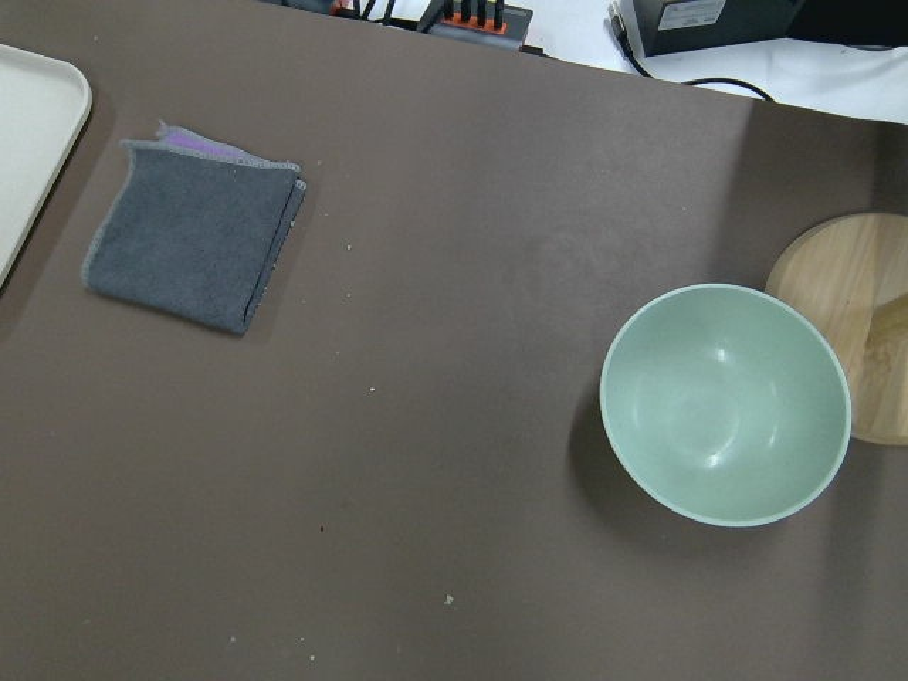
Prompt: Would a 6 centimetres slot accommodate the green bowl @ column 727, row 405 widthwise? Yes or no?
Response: no

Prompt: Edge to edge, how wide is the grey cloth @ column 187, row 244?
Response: 12.5 centimetres

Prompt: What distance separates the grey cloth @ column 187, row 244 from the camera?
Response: 45.5 centimetres

